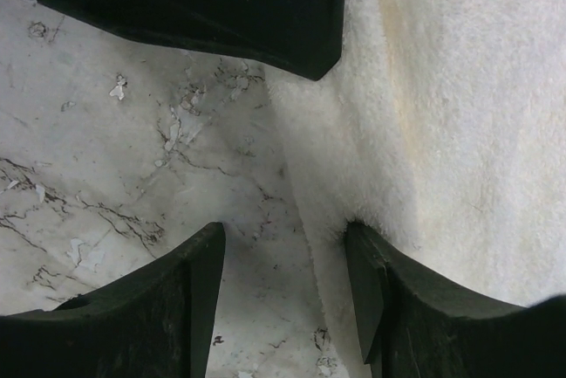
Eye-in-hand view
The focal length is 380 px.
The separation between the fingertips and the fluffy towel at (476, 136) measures 8.1 centimetres.
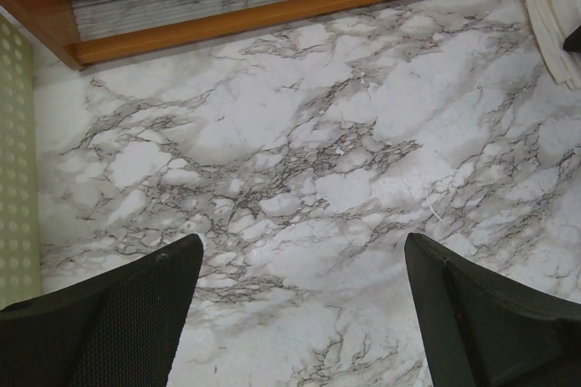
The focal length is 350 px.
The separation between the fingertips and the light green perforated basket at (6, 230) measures 27.2 centimetres.
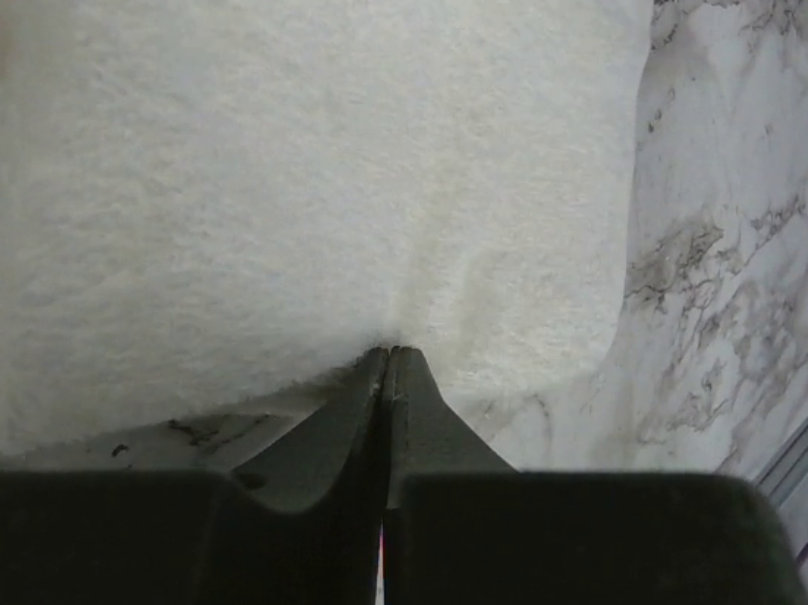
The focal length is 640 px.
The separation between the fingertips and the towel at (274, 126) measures 6.1 centimetres.
